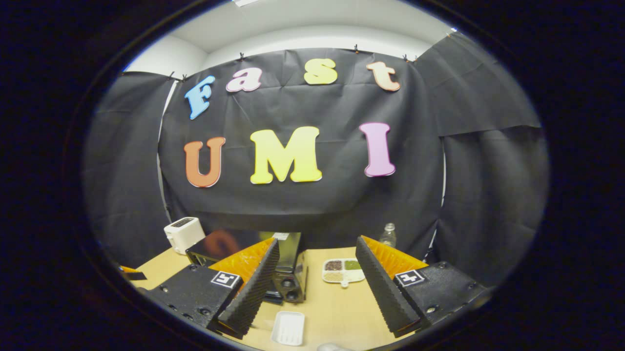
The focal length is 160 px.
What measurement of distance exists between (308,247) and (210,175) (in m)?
0.665

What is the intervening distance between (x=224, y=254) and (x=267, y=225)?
387 mm

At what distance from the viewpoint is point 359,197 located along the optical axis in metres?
0.710

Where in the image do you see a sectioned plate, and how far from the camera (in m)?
(343, 270), 0.472 m

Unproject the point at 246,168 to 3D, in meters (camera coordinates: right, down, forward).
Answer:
(-0.330, -0.059, 0.716)

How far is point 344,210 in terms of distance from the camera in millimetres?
713

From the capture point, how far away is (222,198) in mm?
698

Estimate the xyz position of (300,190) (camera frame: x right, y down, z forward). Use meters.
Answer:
(-0.062, 0.060, 0.720)

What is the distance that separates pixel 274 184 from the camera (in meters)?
0.721

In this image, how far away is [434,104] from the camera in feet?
2.055

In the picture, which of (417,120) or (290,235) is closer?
(290,235)

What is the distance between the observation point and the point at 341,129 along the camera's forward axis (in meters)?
0.712

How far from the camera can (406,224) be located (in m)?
0.706

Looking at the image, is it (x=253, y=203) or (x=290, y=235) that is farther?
(x=253, y=203)

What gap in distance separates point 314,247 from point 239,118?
0.866m

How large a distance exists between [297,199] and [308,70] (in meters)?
0.830

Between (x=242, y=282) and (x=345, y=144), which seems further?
(x=345, y=144)

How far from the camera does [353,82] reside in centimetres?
69.5

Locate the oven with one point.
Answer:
(290, 270)
